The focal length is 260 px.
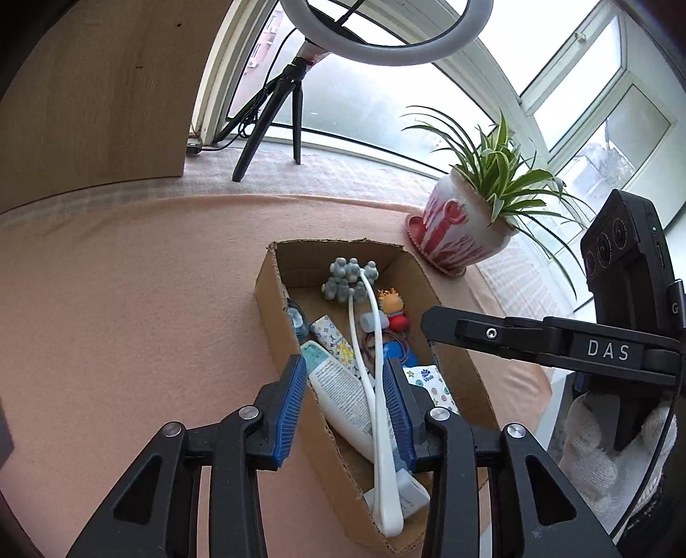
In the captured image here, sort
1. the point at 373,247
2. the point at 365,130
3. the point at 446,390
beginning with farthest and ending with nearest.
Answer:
the point at 365,130, the point at 373,247, the point at 446,390

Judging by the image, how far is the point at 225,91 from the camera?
28.7 centimetres

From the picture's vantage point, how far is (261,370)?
0.209m

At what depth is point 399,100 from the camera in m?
0.508

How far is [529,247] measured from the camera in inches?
43.88

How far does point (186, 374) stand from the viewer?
174 mm

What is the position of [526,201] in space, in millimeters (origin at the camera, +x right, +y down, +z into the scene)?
(272, -134, 307)

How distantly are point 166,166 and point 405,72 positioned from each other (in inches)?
21.09

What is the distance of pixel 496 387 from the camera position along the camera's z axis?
342 mm

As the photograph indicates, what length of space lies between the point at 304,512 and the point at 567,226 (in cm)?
177.0

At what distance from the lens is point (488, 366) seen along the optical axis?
35.9cm

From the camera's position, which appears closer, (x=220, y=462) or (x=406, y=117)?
(x=220, y=462)

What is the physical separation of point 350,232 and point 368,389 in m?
0.240

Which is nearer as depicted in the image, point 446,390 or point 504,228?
point 446,390

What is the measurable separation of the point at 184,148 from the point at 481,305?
0.545 meters

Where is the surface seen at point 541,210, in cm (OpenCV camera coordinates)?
(32.5, -13.4, 33.0)

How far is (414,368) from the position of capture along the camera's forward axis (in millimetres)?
213

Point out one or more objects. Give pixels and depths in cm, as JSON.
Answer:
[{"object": "white lotion tube", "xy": [343, 395], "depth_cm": 19.6}]
